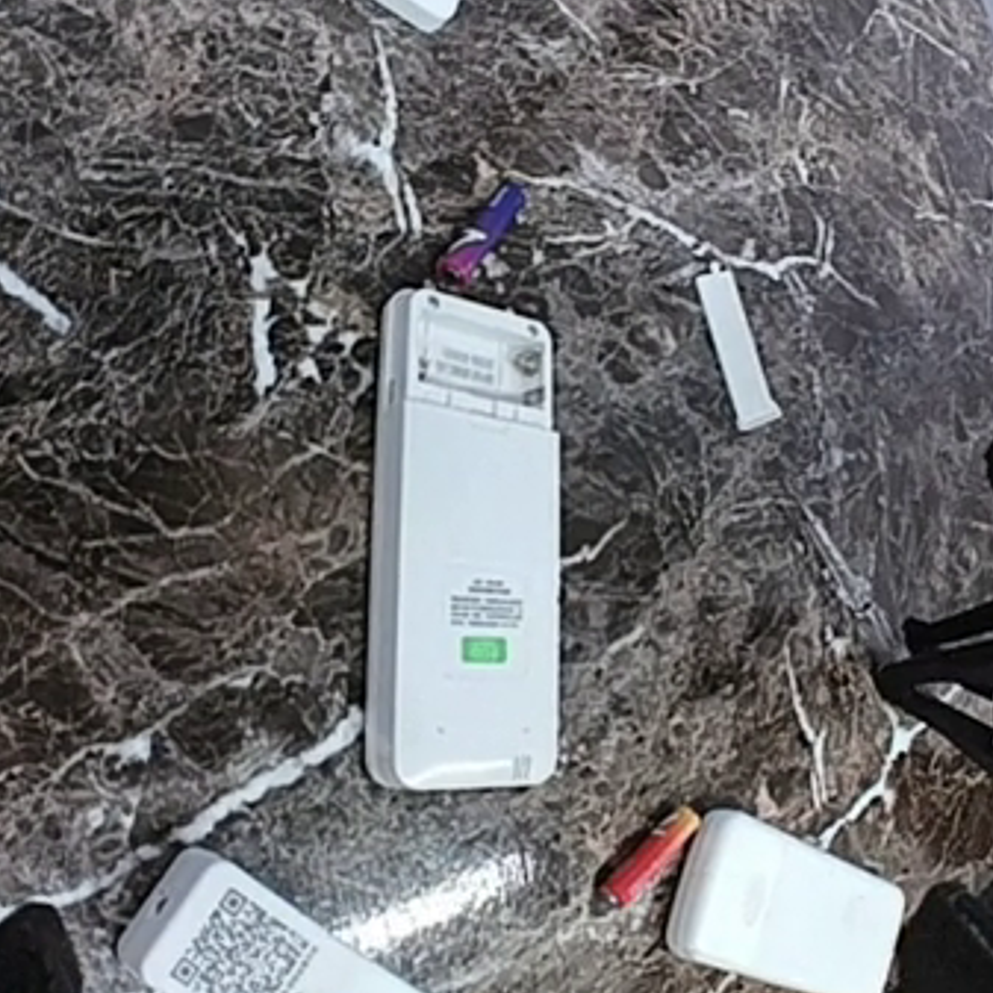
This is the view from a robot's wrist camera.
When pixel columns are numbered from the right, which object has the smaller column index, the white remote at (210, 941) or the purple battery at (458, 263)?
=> the purple battery
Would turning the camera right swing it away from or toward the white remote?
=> away from
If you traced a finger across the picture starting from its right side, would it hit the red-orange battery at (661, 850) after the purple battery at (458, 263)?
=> no
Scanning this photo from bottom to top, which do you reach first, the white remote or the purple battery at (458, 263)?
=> the white remote
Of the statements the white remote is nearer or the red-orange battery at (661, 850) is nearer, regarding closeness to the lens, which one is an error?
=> the red-orange battery is nearer
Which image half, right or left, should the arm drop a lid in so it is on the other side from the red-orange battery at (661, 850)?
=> left
